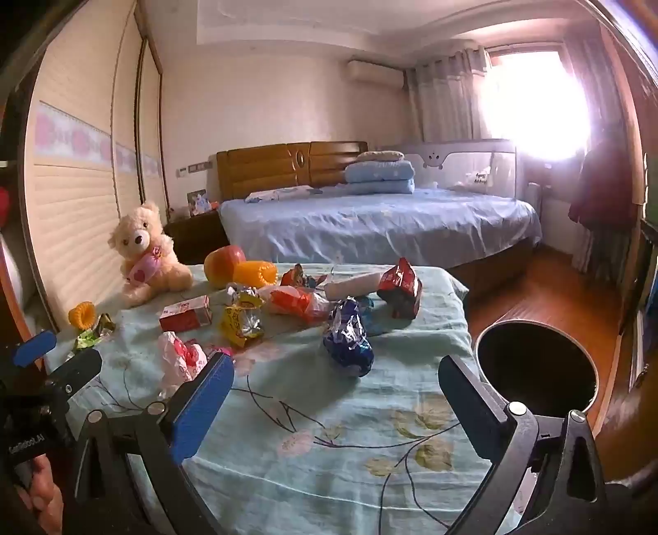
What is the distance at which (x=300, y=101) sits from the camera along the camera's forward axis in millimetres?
2274

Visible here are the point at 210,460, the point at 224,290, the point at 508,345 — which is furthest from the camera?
the point at 224,290

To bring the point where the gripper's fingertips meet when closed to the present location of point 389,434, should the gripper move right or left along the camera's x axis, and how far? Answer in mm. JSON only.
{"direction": "right", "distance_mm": 44}

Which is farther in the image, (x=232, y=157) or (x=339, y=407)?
(x=232, y=157)

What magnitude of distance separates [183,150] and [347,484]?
274.6 cm

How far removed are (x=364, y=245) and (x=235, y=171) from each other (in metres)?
2.070

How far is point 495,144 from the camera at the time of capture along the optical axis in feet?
4.541

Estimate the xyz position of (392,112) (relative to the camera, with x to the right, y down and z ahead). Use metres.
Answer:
(0.778, -2.262, 2.764)

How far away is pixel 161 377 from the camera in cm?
24.3

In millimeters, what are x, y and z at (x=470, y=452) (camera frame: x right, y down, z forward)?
(105, 130, 141)

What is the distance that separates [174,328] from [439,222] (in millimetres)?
862

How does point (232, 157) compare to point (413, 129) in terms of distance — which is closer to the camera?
point (232, 157)

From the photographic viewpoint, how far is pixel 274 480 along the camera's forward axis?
0.469ft

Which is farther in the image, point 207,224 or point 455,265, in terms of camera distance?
point 207,224

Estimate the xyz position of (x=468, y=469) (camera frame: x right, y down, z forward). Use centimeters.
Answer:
(10.0, 13.8, 12.9)

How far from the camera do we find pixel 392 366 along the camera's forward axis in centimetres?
25.1

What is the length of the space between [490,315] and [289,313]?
111.8cm

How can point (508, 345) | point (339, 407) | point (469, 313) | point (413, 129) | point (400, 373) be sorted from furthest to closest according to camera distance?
point (413, 129) → point (469, 313) → point (508, 345) → point (400, 373) → point (339, 407)

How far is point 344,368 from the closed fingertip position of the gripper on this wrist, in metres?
0.114

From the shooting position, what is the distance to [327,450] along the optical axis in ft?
0.553

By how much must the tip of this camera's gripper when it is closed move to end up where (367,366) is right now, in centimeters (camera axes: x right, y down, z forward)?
(3.1, 4.3, 10.0)

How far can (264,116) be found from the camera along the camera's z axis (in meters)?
2.179

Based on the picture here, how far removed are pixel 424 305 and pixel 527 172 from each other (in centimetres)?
176.0

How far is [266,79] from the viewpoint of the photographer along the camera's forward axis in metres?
2.023

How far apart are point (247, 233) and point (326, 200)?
36.23 inches

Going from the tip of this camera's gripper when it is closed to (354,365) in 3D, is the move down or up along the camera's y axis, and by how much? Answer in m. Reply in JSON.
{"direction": "down", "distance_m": 0.041}

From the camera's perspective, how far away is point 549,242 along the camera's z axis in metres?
1.759
